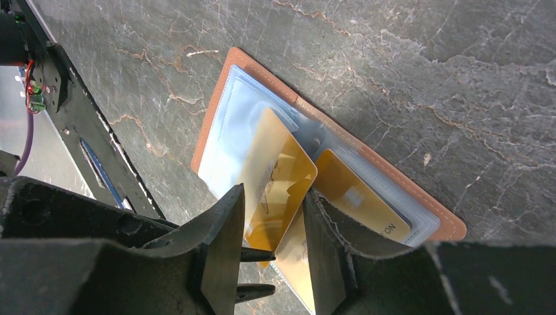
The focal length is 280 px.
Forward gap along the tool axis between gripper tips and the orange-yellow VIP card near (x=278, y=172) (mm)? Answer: About 10 mm.
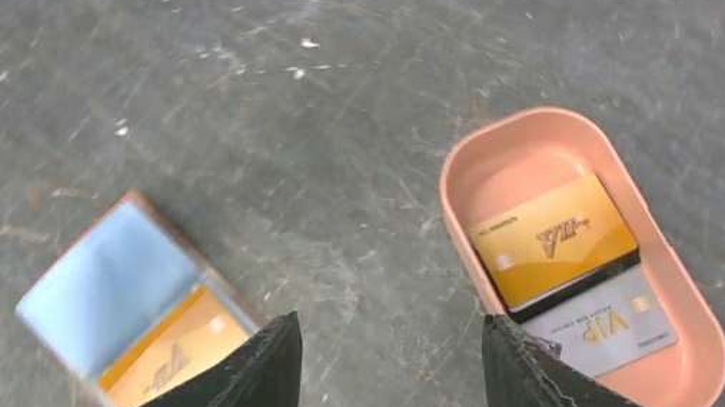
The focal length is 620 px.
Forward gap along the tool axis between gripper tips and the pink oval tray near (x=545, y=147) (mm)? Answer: About 216 mm.
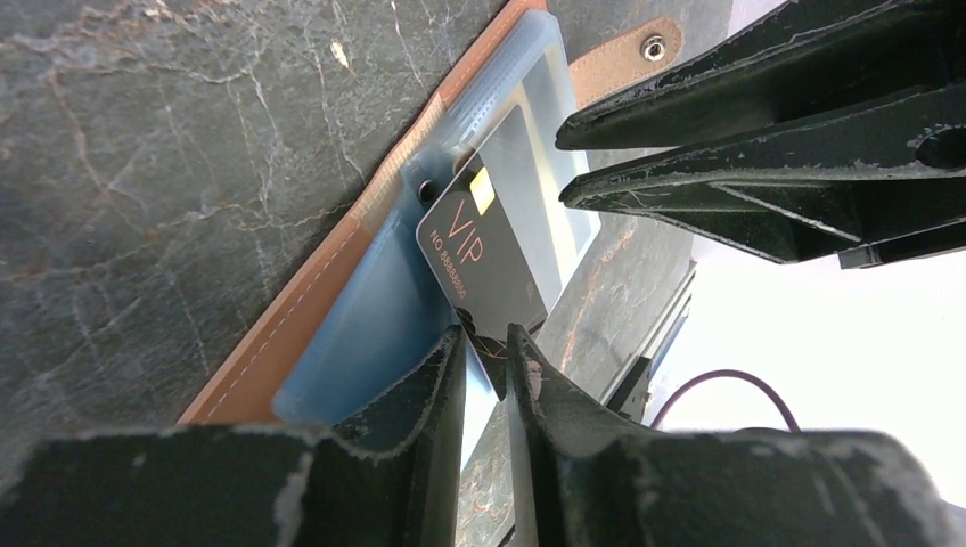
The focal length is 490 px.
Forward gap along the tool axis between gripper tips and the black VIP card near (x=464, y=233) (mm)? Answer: About 11 mm.
